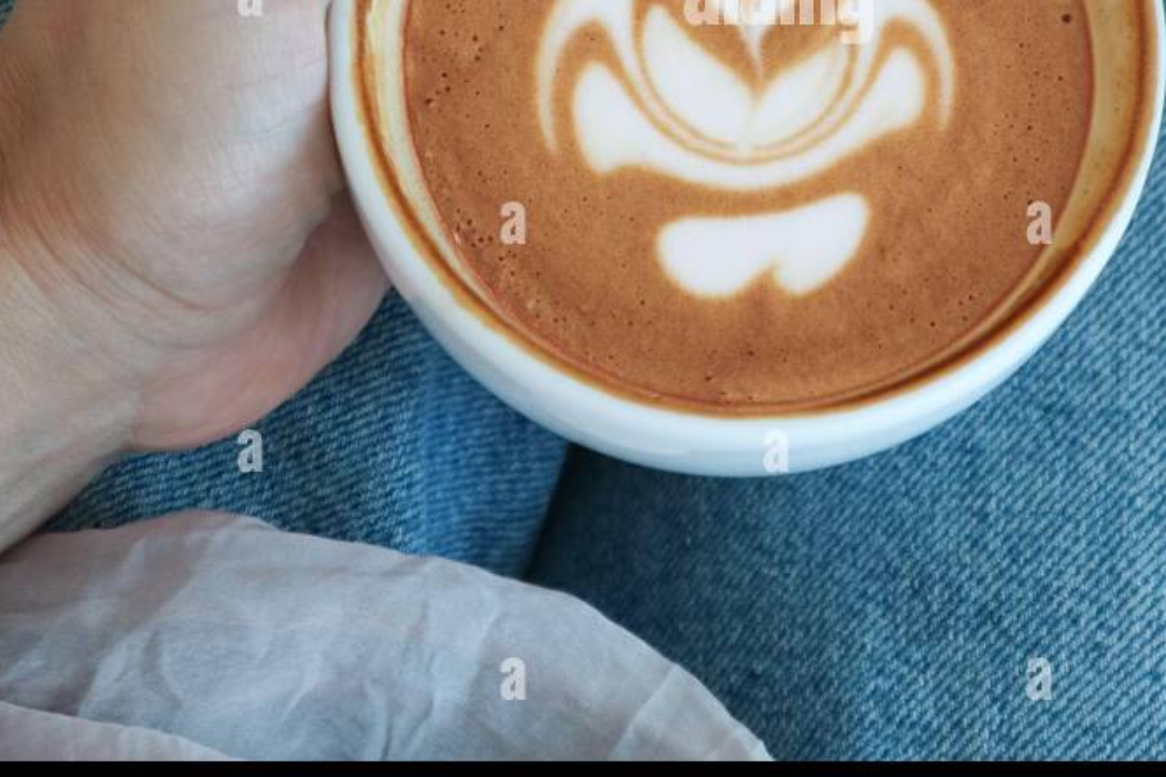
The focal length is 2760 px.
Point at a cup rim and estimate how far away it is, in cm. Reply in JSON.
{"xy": [693, 425], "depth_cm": 33.3}
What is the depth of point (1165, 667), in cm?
36.5
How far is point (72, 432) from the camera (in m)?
0.37
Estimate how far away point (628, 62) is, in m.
0.36
